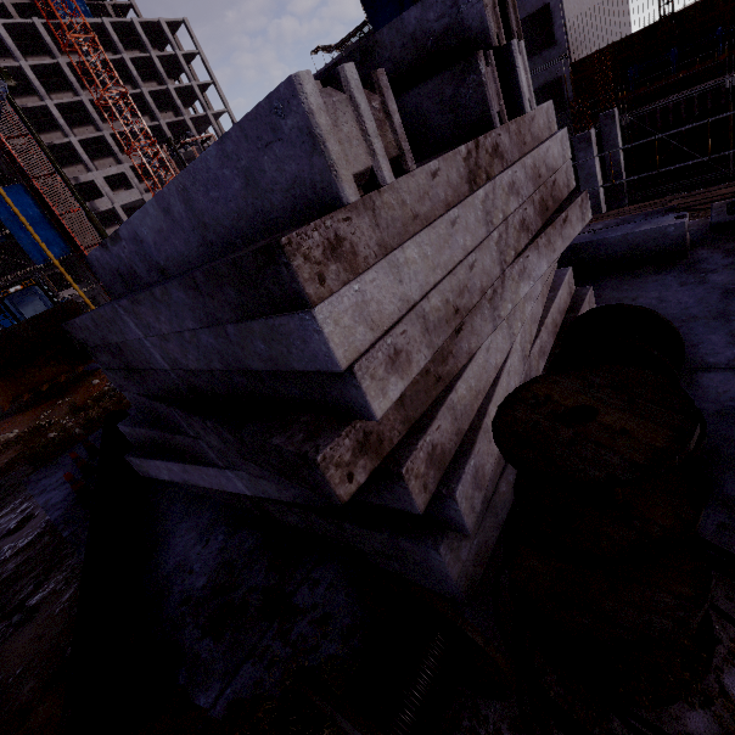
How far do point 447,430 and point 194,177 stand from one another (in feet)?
6.76

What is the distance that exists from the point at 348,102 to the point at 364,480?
69.0 inches

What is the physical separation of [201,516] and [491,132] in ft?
15.3

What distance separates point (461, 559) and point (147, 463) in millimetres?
3419

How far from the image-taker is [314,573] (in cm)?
311

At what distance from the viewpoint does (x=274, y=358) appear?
78.0 inches

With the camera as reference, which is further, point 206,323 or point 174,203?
point 174,203

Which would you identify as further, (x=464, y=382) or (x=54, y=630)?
(x=54, y=630)

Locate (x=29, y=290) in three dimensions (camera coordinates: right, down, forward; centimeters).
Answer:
(-1571, -359, 1842)

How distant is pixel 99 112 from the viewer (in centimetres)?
5263

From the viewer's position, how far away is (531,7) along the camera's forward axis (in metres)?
24.0

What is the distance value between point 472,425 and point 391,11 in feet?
114

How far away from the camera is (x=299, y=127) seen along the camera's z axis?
160 cm

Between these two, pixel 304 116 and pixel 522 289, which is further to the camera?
pixel 522 289

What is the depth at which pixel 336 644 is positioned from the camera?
8.42ft

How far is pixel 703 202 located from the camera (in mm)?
6582

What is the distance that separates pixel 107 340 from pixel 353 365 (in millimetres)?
2886

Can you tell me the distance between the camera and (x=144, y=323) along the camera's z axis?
277cm

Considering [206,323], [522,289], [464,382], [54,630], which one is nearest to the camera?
[206,323]

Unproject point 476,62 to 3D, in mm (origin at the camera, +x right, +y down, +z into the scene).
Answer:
(782, -2180, 2746)

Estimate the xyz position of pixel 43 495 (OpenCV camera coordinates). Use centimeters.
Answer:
(-560, 222, 688)

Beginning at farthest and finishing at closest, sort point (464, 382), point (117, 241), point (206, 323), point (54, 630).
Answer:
point (54, 630)
point (117, 241)
point (464, 382)
point (206, 323)

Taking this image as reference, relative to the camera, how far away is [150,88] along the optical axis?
5365cm
